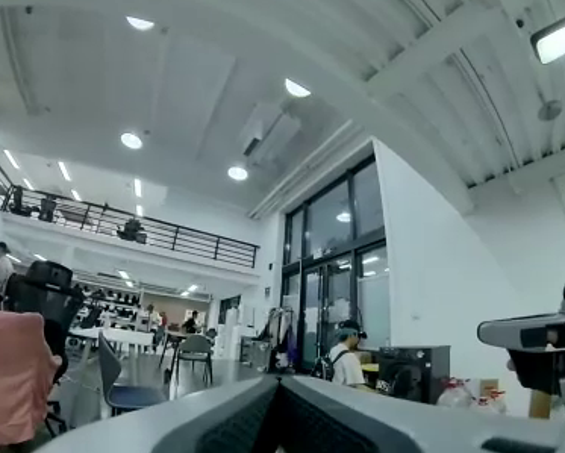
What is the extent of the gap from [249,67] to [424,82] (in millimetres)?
3959

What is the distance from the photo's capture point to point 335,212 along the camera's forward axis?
201.60 inches

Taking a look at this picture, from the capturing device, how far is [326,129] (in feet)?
17.556

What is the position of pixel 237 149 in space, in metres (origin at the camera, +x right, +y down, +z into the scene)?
(-1.199, -2.101, 6.064)

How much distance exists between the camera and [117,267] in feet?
17.472

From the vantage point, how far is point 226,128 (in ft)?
18.202

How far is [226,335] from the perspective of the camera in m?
6.061

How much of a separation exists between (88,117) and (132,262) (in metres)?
4.031

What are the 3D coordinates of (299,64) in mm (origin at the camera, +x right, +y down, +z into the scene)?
(100, -933, 1209)

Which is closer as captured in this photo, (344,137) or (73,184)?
(344,137)

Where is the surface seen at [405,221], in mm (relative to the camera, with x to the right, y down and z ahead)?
(1781, -106, 3144)

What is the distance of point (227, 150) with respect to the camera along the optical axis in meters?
6.128

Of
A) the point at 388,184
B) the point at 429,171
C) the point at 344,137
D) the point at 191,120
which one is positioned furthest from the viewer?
the point at 191,120

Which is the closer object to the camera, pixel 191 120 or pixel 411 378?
pixel 411 378

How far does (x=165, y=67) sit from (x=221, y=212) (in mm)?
4223

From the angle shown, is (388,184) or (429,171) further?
(388,184)

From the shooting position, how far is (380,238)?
3.718 meters

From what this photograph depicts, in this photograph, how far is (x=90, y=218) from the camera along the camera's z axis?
5021 millimetres

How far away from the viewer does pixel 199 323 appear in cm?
612.8

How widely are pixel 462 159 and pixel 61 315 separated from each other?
3595mm

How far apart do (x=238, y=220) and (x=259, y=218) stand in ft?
2.375

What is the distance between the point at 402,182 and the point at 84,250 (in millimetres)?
7094

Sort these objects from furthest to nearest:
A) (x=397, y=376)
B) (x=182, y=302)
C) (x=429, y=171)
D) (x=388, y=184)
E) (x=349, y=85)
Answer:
(x=182, y=302)
(x=388, y=184)
(x=429, y=171)
(x=397, y=376)
(x=349, y=85)
